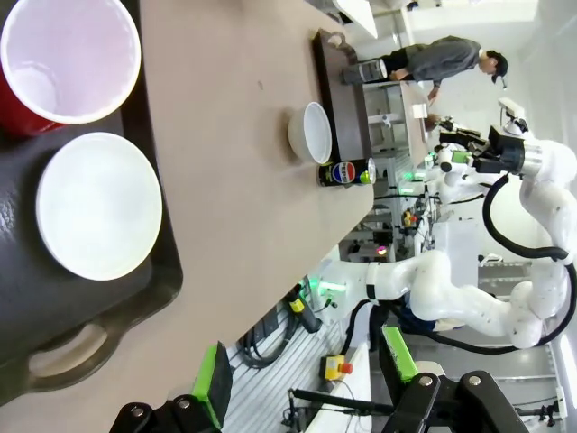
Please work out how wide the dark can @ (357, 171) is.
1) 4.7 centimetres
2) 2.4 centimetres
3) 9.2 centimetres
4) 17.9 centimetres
1

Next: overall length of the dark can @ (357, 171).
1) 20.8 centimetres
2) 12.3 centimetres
2

